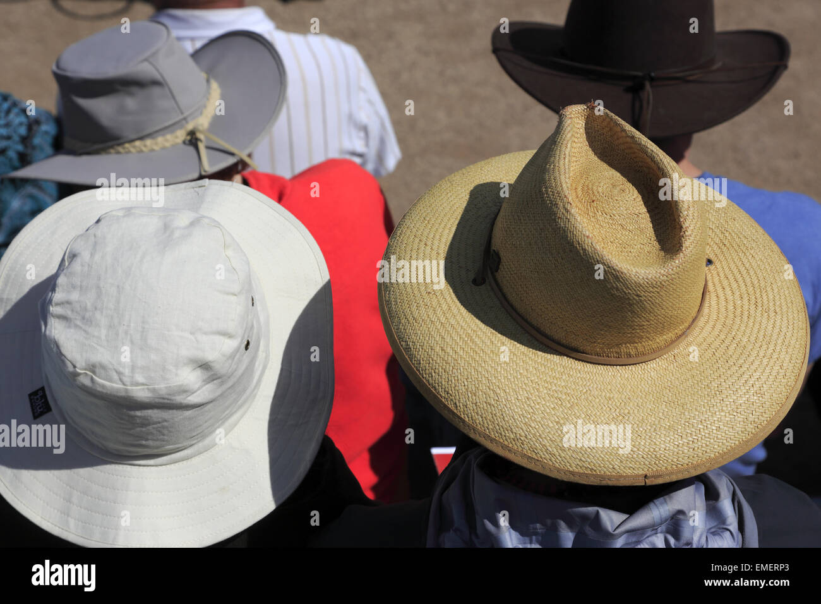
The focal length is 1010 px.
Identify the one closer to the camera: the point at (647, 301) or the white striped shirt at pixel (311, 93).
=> point at (647, 301)
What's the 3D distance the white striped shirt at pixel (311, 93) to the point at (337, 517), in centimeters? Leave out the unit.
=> 64.2
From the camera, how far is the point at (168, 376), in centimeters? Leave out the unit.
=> 73.5
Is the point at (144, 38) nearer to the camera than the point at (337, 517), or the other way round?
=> point at (337, 517)
